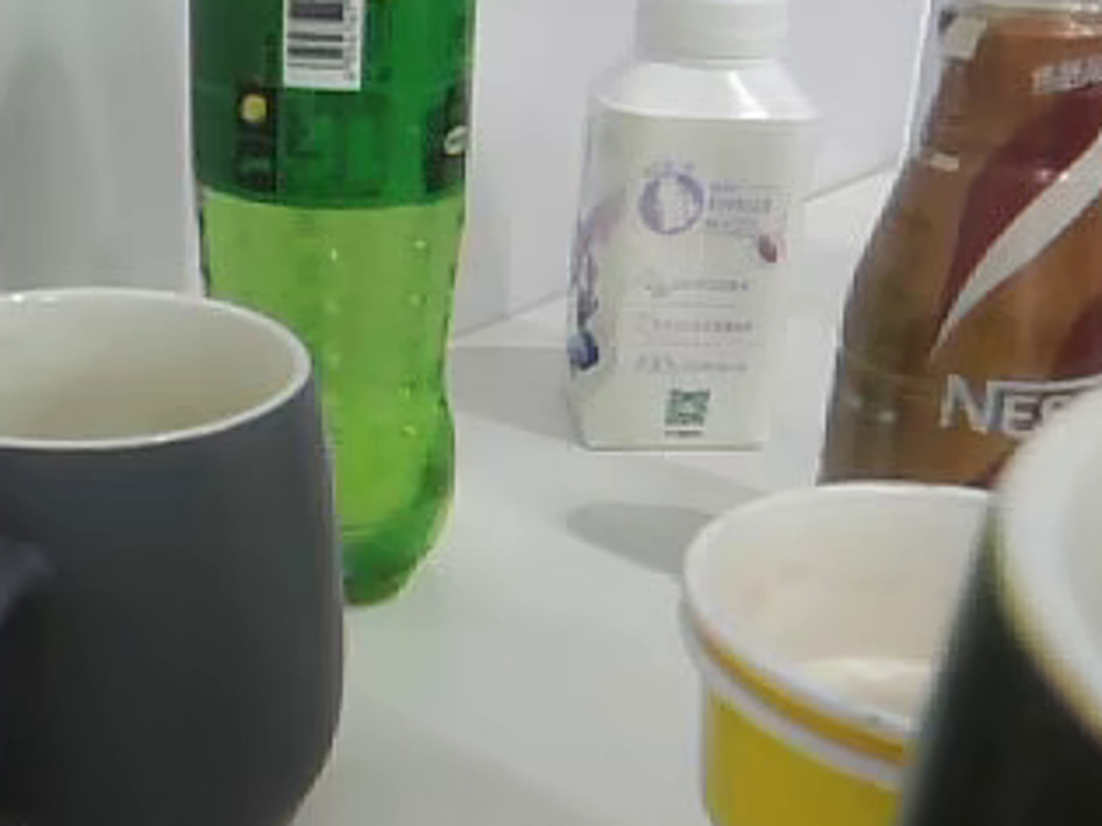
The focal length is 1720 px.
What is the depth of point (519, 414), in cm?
50.2
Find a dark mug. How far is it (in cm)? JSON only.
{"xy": [89, 589], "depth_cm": 26.3}
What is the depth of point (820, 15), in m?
0.698
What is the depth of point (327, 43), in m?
0.338
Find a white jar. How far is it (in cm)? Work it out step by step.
Location: (704, 127)
Edges: (582, 202), (794, 227)
Size in the image = √((794 − 582)² + (227 − 202)²) = 213 px
Real size ≈ 5.6 cm
Depth = focal length × real size ÷ size in the image = 1720 × 5.6 ÷ 213 = 45.2 cm
